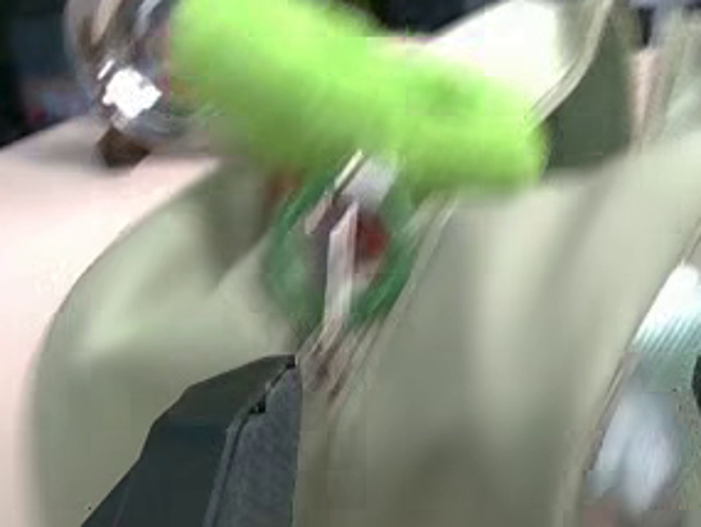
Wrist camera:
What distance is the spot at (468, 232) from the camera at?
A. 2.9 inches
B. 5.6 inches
B
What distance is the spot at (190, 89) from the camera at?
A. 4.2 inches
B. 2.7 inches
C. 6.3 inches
C
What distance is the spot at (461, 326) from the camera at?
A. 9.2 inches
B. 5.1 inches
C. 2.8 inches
B
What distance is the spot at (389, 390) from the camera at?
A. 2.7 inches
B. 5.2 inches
B
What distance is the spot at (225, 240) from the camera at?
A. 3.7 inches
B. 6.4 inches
B
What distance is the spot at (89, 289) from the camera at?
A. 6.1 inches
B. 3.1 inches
A
